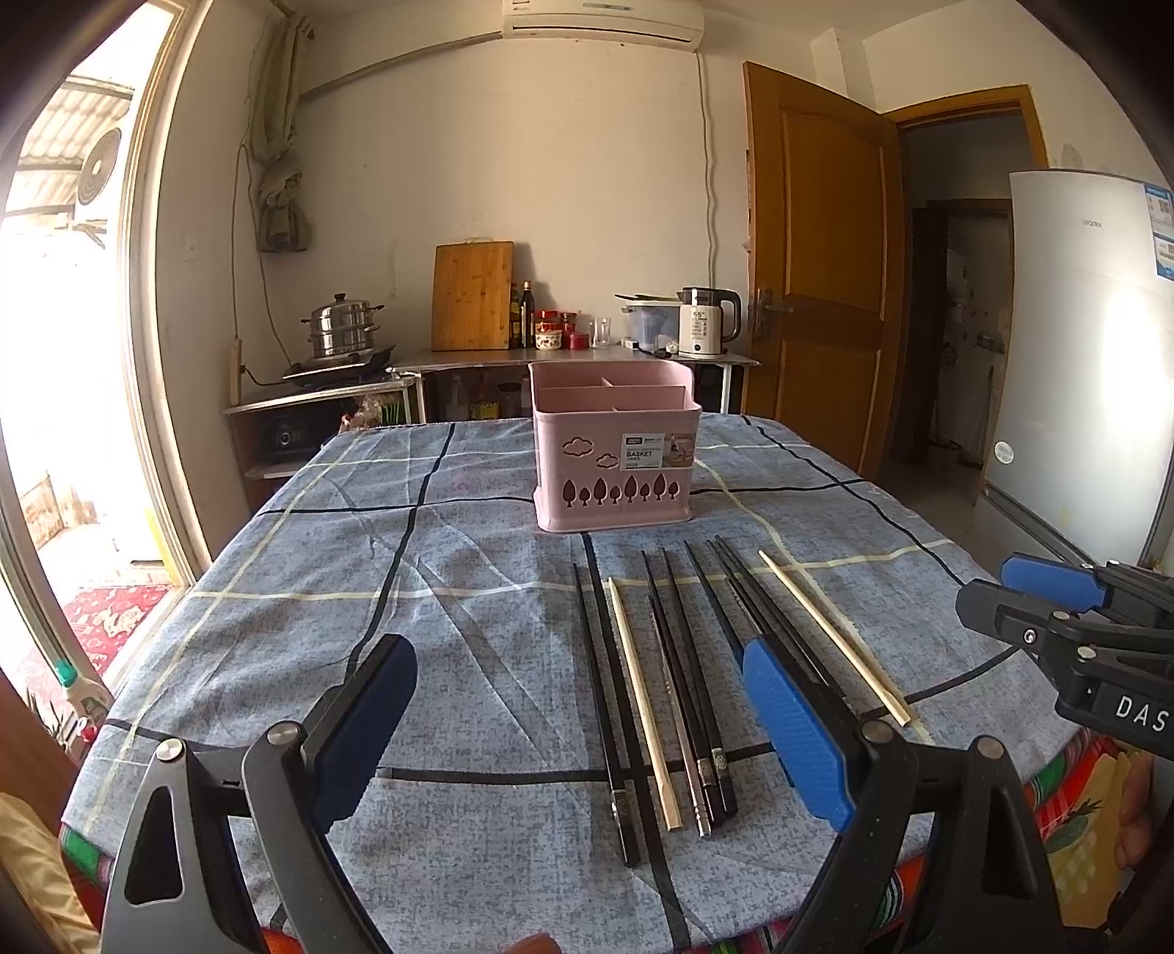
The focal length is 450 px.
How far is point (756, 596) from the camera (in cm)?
31.4
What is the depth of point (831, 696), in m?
0.078
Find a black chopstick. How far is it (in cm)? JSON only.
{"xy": [695, 726], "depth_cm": 21.5}
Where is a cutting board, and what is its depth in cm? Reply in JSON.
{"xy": [470, 279], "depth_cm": 152.5}
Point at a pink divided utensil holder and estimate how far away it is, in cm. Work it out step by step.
Location: (613, 425)
Edge pixels: (535, 447), (695, 442)
Apparent size = √((695 − 535)² + (447 − 442)²) = 160 px
Physical size ≈ 14.2 cm
Depth = focal length × physical size / apparent size = 450 × 14.2 / 160 = 39.9 cm
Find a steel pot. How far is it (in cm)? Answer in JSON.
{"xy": [340, 326], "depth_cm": 128.3}
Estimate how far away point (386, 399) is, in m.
1.355
